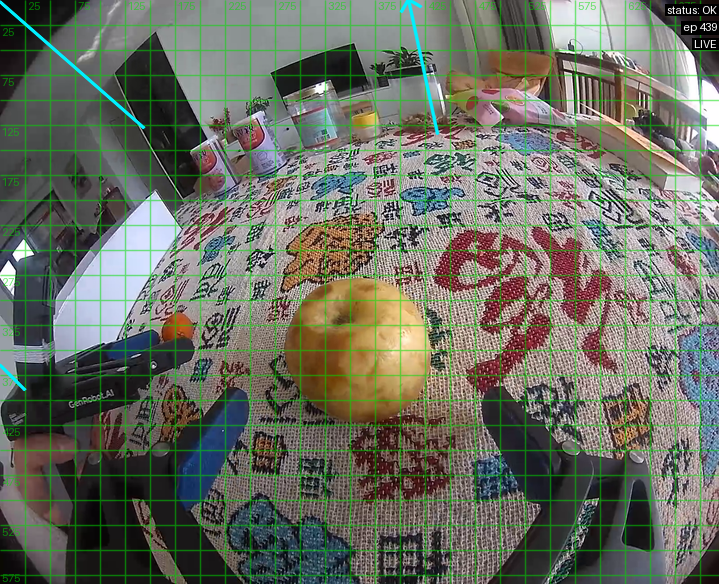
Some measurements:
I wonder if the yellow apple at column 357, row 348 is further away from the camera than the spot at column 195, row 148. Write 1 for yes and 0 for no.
0
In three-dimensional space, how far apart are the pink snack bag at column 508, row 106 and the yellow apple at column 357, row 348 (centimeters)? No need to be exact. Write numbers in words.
forty-four centimetres
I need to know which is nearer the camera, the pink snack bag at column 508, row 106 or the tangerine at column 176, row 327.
the tangerine
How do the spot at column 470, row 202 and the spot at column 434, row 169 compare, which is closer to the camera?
the spot at column 470, row 202
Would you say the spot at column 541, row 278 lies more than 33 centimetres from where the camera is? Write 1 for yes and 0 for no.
0
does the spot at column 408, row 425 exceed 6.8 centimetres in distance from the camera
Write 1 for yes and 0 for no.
1
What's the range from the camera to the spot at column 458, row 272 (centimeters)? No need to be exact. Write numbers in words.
seventeen centimetres
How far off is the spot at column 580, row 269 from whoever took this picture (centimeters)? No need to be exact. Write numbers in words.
fourteen centimetres
